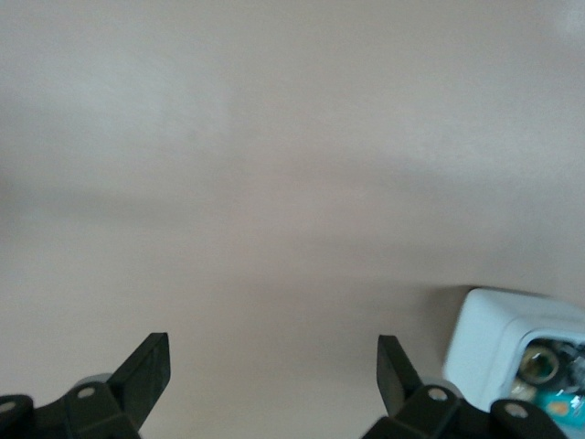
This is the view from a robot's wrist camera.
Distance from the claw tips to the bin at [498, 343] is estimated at 0.328 metres.
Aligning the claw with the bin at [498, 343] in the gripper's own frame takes 0.233 metres to the right and 0.088 metres down.
